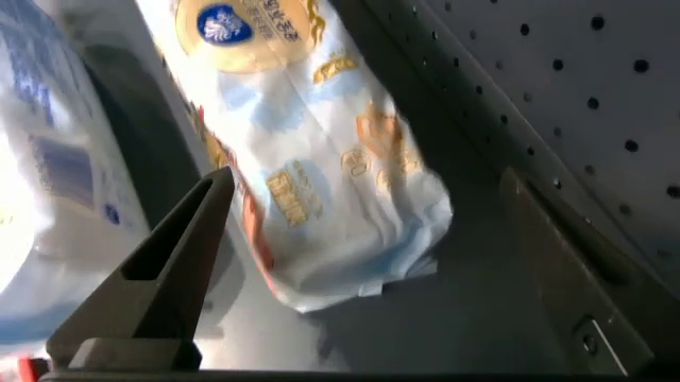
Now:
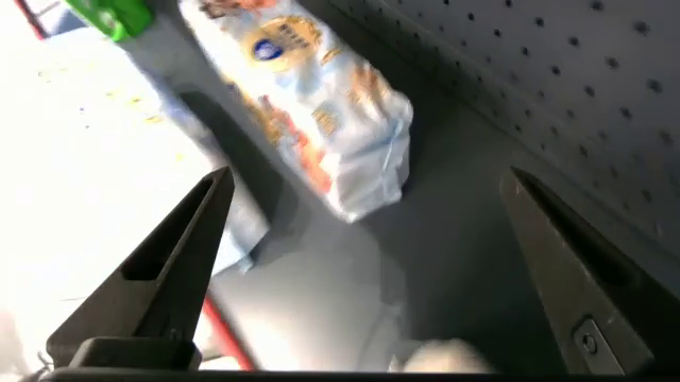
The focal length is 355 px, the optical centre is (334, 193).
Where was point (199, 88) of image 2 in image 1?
[128, 44]
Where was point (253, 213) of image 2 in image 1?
hidden
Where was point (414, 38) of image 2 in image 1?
[452, 65]
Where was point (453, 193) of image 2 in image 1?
[452, 302]
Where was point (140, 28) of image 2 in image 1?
out of view
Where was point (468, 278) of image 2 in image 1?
out of view
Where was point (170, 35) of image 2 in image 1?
out of view
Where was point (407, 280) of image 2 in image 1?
out of view
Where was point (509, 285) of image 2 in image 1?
out of view
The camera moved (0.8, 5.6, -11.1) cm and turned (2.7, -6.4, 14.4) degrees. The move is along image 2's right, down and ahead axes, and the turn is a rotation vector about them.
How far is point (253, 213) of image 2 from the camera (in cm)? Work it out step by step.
In image 1: hidden, so can't triangulate
Depth by eye ≈ 29.2 cm
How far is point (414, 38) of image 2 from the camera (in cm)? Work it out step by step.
In image 1: (452, 65)
Lens distortion: small
Corrected for the turn = (452, 65) rotated by (-2.7, 6.4, -14.4) degrees = (460, 48)
Disparity in x = 460 - 414 = 46 px
Pixels from centre = 460 - 334 = 126 px
Depth = (focal length · move right - pixels from centre · move ahead) / disparity = (355 · 0.8 - 126 · (-11.1)) / 46 = (284 - (-1398.6)) / 46 = 1682.6 / 46 = 36.6 cm
